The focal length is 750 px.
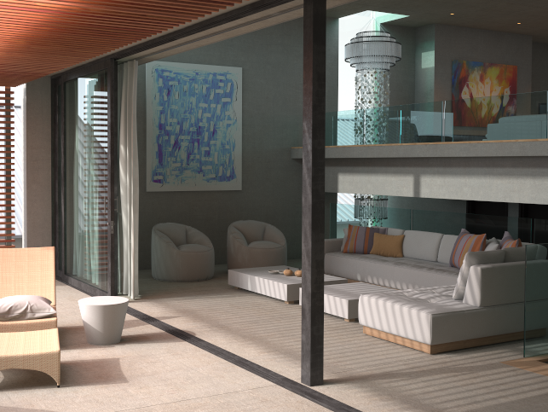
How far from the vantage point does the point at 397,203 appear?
13.8 m

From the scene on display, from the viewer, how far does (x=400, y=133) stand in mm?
11127

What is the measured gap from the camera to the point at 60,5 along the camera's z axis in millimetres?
5193

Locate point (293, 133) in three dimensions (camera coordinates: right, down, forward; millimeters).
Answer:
(339, -1269, 13185)

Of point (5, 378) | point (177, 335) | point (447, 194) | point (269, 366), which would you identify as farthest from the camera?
point (447, 194)

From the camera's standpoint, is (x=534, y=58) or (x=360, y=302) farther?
(x=534, y=58)

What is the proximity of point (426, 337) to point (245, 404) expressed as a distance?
6.78ft

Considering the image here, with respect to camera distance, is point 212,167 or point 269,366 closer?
point 269,366

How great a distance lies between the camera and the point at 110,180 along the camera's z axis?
347 inches

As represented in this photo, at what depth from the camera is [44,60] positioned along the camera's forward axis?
25.9 ft

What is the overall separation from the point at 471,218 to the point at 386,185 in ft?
4.58

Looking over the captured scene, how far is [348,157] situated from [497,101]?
2.83 m

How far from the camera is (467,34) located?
14597 millimetres

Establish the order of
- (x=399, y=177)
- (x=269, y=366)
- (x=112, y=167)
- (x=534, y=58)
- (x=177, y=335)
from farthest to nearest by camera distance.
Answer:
(x=534, y=58), (x=399, y=177), (x=112, y=167), (x=177, y=335), (x=269, y=366)

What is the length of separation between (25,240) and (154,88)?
3062 mm

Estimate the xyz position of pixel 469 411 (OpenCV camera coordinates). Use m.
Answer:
(1.31, 1.39, 5.20)

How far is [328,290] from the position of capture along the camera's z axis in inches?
337

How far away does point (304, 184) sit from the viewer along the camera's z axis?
569cm

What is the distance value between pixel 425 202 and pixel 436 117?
2990mm

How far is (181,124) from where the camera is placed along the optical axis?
1199cm

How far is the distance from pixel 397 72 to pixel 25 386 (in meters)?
10.5

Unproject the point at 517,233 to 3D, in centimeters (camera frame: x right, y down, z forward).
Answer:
(321, 36, 1014)

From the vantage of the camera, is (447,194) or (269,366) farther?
(447,194)
